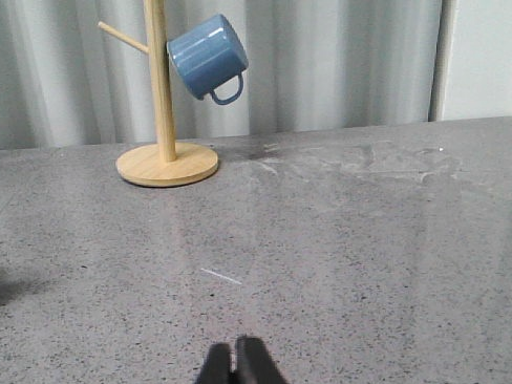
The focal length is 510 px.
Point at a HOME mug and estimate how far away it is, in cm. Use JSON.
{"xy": [208, 57], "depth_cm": 54.8}
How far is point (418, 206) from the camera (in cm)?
50.9
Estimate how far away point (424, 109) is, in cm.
77.1
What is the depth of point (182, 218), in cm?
51.6
